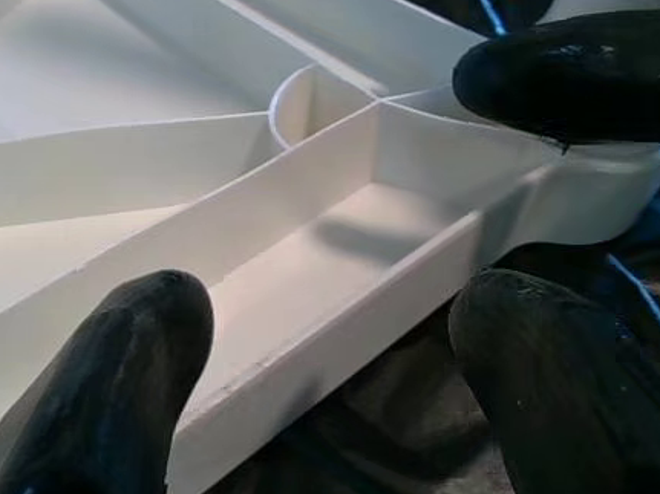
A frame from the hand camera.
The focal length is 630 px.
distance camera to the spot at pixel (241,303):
17.8cm
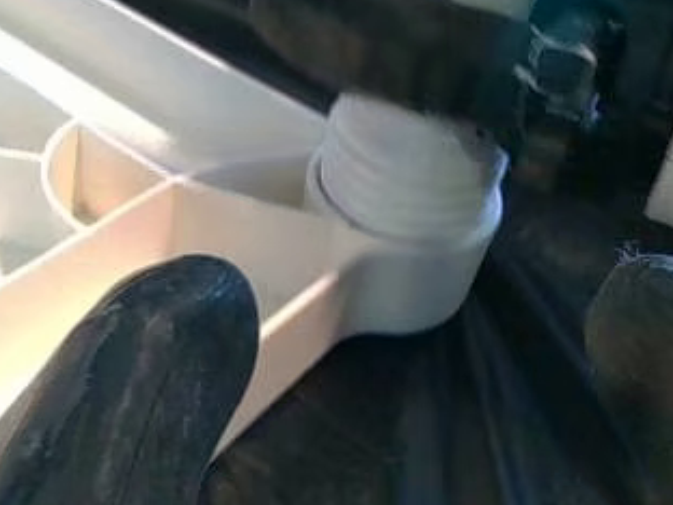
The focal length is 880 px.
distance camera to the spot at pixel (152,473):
7.0cm
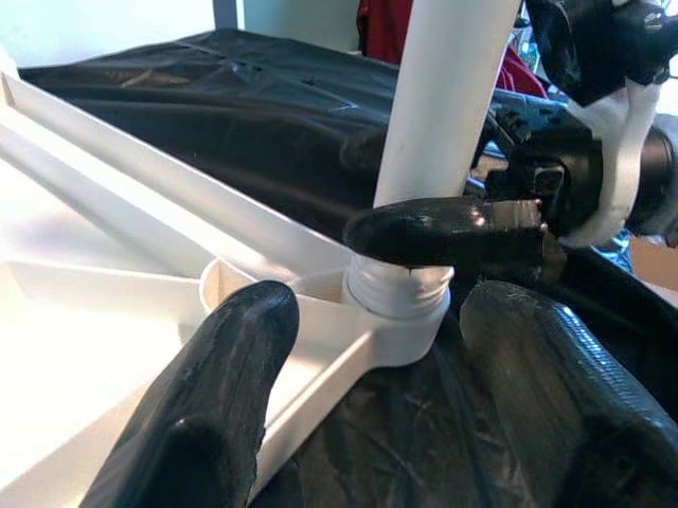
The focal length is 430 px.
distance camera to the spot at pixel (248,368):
7.1cm
